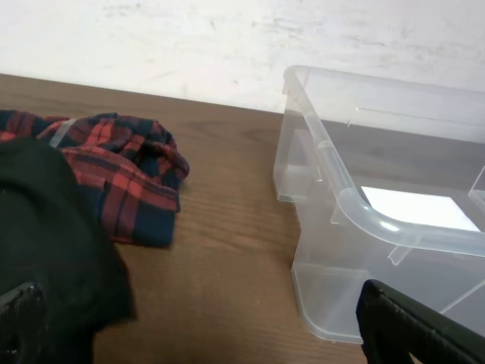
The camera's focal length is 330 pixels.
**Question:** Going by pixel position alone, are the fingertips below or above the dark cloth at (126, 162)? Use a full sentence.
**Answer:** In the picture, the fingertips are below the dark cloth at (126, 162).

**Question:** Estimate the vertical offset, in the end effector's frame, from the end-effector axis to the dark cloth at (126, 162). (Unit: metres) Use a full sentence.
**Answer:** The TCP, moving up or down in the gripper's own frame to center on the dark cloth at (126, 162), needs to go 0.05 metres down.

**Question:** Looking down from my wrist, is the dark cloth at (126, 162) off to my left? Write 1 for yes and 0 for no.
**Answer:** 1

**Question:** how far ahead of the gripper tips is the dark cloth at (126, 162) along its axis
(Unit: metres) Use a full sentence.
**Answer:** Along the tool axis, the dark cloth at (126, 162) sits beyond the tool tip by 0.22 metres.

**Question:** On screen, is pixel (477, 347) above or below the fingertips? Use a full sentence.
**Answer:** In the picture, pixel (477, 347) is below the fingertips.

